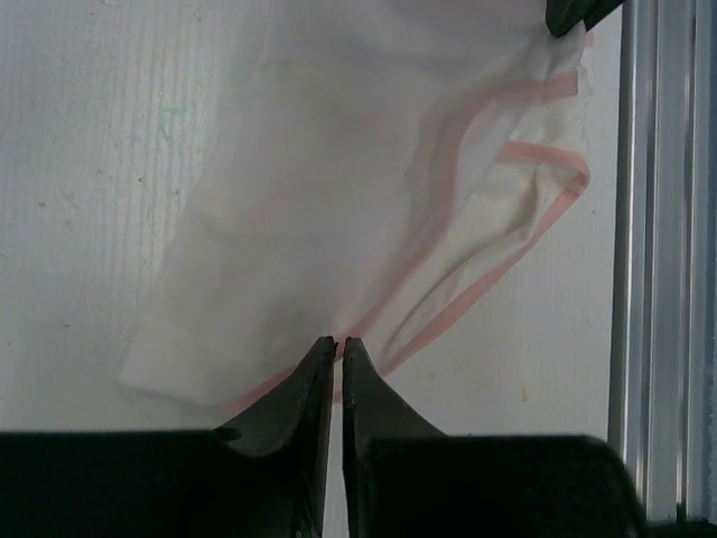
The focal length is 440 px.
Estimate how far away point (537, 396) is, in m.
0.219
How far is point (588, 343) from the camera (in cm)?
23.0
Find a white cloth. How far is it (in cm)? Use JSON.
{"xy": [384, 173], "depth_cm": 19.4}
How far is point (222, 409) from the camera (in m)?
0.172
